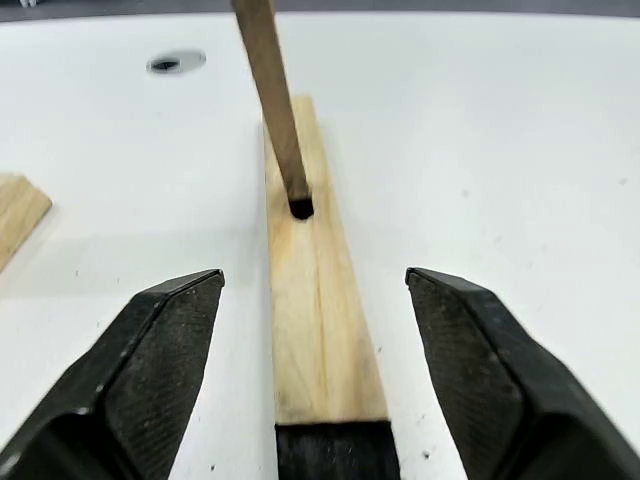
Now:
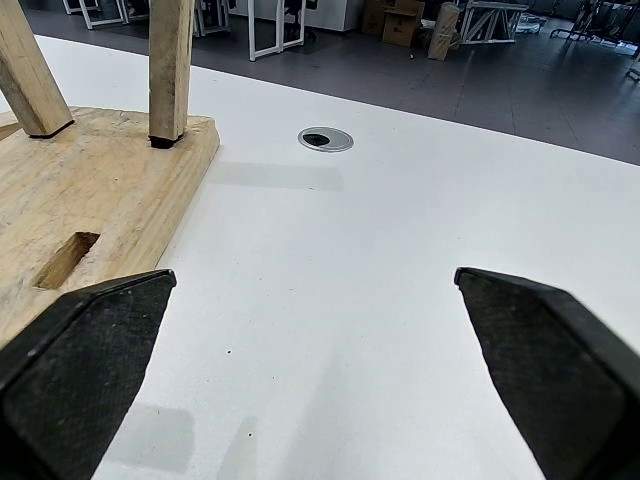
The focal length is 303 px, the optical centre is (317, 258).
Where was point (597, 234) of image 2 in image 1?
[440, 90]
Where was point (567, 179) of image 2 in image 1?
[422, 42]
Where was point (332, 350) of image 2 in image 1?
[181, 258]
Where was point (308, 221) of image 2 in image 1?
[156, 151]
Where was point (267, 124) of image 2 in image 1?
[112, 62]
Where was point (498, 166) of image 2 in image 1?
[355, 46]
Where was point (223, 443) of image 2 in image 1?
hidden
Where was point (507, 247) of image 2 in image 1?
[351, 125]
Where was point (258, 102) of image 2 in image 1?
[102, 41]
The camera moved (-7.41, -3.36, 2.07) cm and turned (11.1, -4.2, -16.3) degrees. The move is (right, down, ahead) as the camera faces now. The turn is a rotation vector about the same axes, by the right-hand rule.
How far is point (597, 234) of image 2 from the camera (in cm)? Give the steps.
In image 1: (440, 90)
Lens distortion: small
Corrected for the turn = (440, 90) rotated by (-11.1, 4.2, 16.3) degrees = (490, 196)
Parallax in x = 490 − 597 = -107 px
Pixels from centre = 490 − 317 = 173 px
Depth = (focal length × move right − pixels from centre × move ahead) / parallax = (303 × (-7.41) − 173 × 2.07) / (-107) = (-2245.23 − 358.11) / (-107) = -2603.34 / (-107) = 24.3 cm
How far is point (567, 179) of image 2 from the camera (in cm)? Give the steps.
In image 1: (422, 42)
Lens distortion: small
Corrected for the turn = (422, 42) rotated by (-11.1, 4.2, 16.3) degrees = (481, 152)
Parallax in x = 481 − 567 = -86 px
Pixels from centre = 481 − 317 = 164 px
Depth = (focal length × move right − pixels from centre × move ahead) / parallax = (303 × (-7.41) − 164 × 2.07) / (-86) = (-2245.23 − 339.48) / (-86) = -2584.71 / (-86) = 30.1 cm
